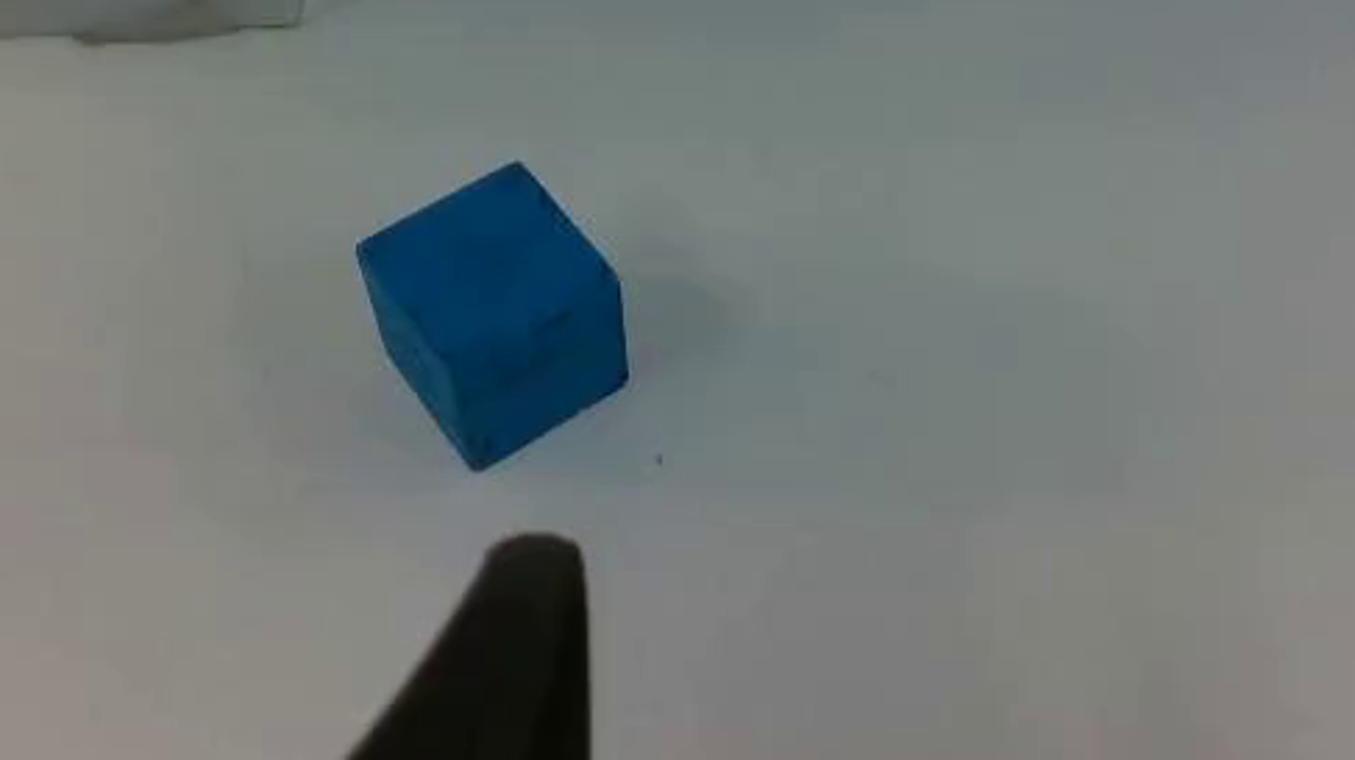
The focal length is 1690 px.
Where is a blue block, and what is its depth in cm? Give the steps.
Location: (491, 310)
Edges: (435, 202), (566, 419)
Apparent size = √((566 − 435)² + (419 − 202)²) = 253 px
Real size ≈ 6.7 cm
Depth = focal length × real size ÷ apparent size = 1690 × 6.7 ÷ 253 = 44.8 cm
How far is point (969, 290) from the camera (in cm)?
47.5
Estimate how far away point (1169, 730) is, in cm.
39.3
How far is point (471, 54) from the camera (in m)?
0.542
